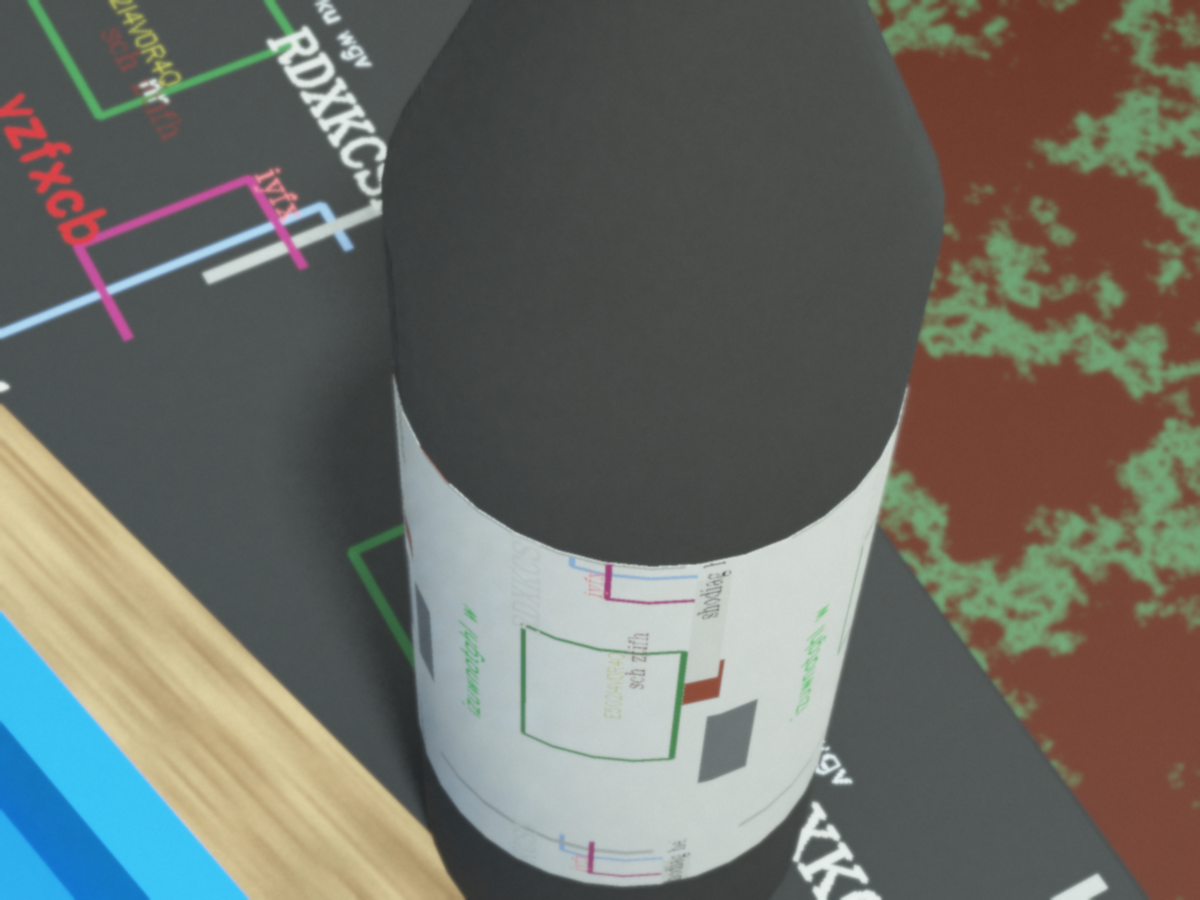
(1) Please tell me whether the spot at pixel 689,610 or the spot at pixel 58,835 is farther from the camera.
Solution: The spot at pixel 58,835.
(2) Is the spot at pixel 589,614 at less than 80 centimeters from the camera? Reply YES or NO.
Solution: YES.
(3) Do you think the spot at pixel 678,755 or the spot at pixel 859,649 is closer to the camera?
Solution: The spot at pixel 678,755.
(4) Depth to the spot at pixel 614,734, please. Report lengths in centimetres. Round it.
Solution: 37 centimeters.
